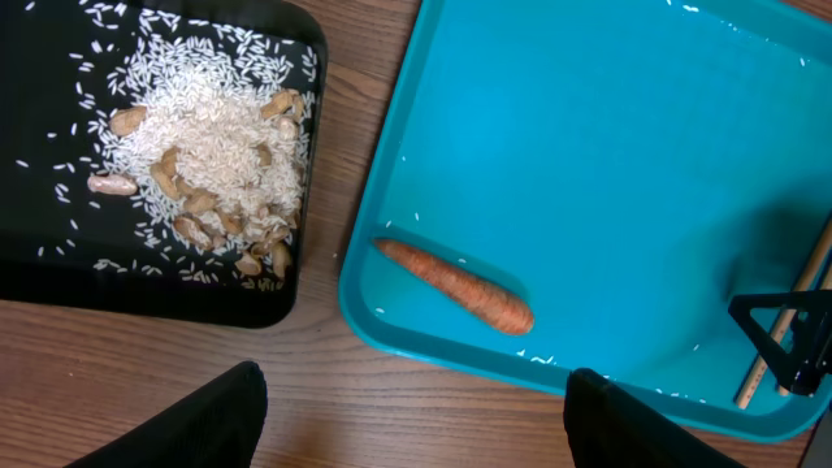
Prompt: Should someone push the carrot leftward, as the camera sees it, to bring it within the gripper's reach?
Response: yes

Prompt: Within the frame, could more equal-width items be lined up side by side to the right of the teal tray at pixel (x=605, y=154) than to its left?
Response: no

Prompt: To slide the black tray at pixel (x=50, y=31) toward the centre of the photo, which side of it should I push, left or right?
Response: left

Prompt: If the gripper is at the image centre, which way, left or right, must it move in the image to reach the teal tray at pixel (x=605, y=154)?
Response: right

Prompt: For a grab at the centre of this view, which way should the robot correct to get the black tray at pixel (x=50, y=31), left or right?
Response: left

